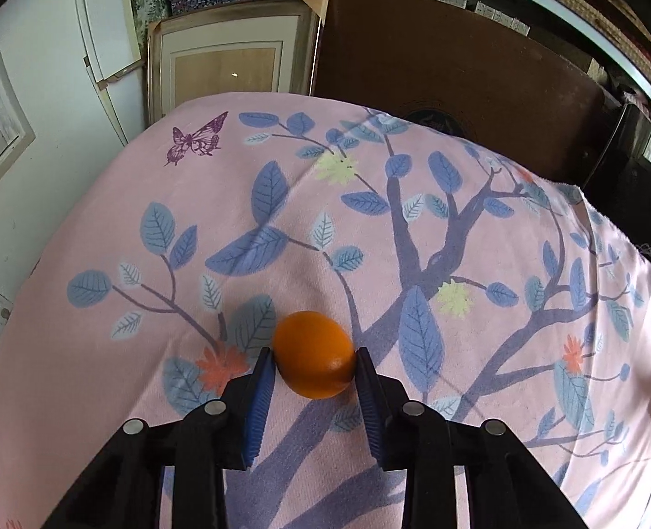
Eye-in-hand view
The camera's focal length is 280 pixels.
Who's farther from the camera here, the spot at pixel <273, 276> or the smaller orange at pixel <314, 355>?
The spot at pixel <273, 276>
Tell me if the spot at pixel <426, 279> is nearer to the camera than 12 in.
Yes
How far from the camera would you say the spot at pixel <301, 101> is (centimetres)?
24.7 cm
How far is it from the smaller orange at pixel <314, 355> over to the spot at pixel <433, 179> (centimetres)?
15.9 cm
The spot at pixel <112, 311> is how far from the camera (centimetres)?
13.0 cm
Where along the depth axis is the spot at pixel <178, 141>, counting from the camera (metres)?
0.216 m
